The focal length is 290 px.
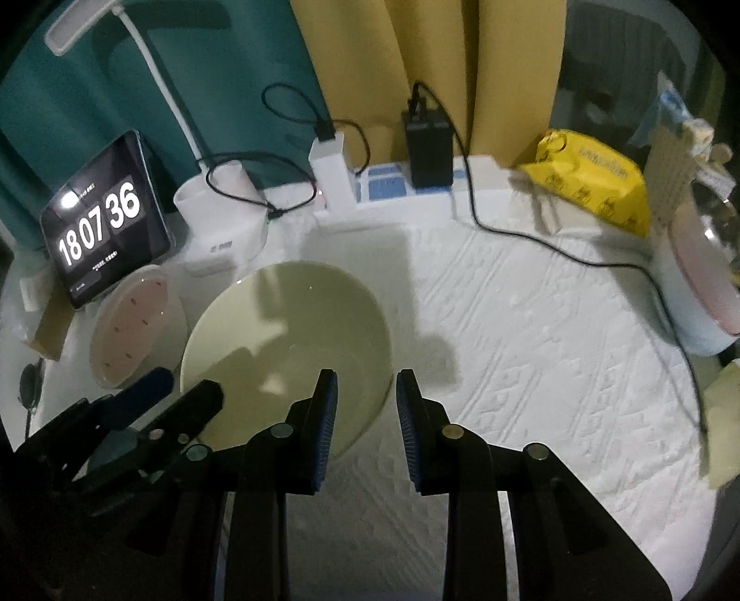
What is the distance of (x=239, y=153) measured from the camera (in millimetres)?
263

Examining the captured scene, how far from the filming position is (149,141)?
22.6cm

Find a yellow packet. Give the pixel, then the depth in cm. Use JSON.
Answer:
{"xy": [596, 180], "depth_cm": 17.0}

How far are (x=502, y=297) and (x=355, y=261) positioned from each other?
123mm

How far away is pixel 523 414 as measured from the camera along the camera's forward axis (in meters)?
0.147

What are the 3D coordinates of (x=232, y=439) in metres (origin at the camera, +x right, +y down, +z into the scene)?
(-0.075, 0.077, 0.133)

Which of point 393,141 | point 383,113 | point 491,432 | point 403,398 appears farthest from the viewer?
point 393,141

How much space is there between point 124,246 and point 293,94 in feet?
0.913

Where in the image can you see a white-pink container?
[703,287]

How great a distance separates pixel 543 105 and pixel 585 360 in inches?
9.25

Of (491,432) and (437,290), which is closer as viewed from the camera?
(491,432)

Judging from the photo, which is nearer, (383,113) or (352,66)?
(352,66)

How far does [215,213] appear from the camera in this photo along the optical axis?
255 millimetres

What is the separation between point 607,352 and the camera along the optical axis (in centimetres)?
15.0

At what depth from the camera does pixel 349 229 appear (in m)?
0.256

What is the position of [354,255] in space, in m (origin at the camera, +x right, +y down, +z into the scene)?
(-0.011, -0.039, 0.242)

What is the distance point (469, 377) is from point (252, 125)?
0.323 m

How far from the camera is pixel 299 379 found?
168mm

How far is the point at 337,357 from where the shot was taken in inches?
6.39
